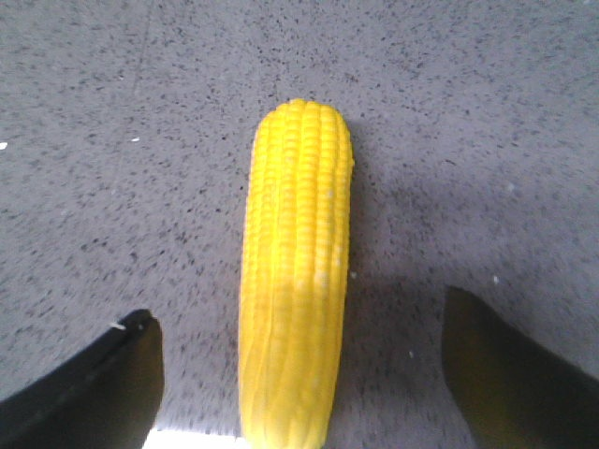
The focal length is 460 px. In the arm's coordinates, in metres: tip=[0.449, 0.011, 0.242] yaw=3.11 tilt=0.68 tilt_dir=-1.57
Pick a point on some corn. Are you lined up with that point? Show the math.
Corn: pixel (296, 238)
Spot straight below the gripper: (312, 350)
Error right in the image ≈ -0.005 m
Error up in the image ≈ 0.047 m
Image right, in the arm's axes = (cos(yaw), sin(yaw)) = (cos(3.11), sin(3.11)) = (-1.000, 0.032)
Image up, in the arm's axes = (-sin(yaw), cos(yaw)) = (-0.032, -1.000)
Move = error right · image right + error up · image up = -0.005 · (-1.000, 0.032) + 0.047 · (-0.032, -1.000) = (0.003, -0.047) m
New position = tip + move = (0.449, 0.011) + (0.003, -0.047) = (0.452, -0.036) m
Length of the move = √(0.003² + (-0.047)²) = 0.047 m
Lined up (within 0.02 m)? 0.047 ≥ 0.02, so no
